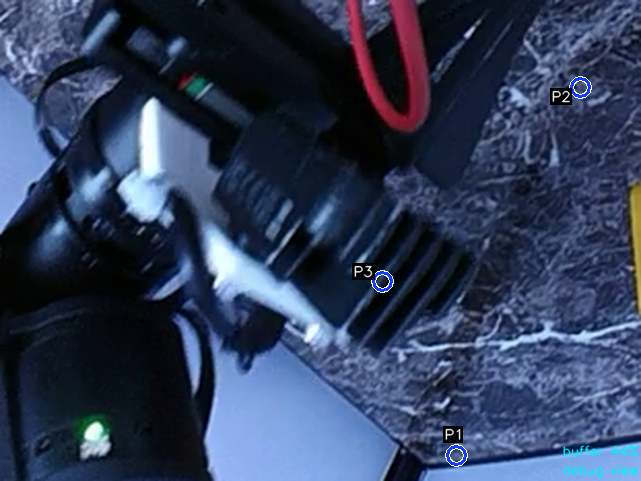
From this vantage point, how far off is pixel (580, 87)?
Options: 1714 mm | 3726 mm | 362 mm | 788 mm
362 mm
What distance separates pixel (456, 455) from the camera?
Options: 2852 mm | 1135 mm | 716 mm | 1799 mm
716 mm
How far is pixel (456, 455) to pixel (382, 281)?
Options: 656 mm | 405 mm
656 mm
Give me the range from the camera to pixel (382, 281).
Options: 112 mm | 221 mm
112 mm
